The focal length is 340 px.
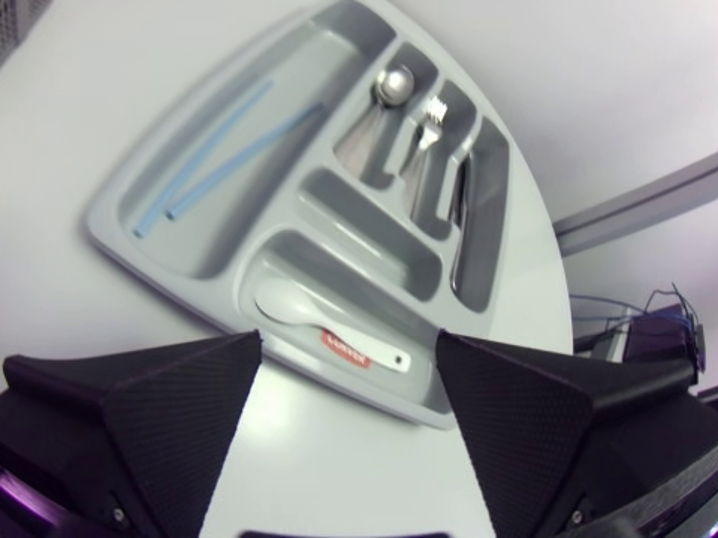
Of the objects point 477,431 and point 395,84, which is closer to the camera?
point 477,431

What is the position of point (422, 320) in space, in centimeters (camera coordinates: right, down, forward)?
(4.5, 3.7, 23.7)

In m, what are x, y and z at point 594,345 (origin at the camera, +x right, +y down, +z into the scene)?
(0.741, 0.252, 0.868)

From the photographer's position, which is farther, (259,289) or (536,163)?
(536,163)

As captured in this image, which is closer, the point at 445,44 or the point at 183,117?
the point at 183,117

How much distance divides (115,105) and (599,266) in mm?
1137

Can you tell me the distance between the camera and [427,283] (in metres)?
0.254

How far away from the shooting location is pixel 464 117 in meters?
0.358

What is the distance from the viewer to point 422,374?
266 mm

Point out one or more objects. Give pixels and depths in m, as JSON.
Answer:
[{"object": "knife", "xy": [464, 187], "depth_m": 0.373}, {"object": "white utensil", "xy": [337, 332], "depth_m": 0.231}, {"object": "spoon", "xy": [388, 96], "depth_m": 0.329}, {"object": "fork", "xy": [427, 129], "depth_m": 0.337}]

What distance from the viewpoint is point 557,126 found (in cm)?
59.1

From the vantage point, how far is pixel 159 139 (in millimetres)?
157

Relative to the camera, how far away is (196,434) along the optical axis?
6.7cm

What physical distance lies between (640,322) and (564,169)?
0.510 metres

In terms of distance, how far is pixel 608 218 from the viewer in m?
0.472

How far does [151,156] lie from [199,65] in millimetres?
131

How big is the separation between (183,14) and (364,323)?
33.1 cm

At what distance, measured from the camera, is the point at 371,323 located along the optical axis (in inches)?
9.79
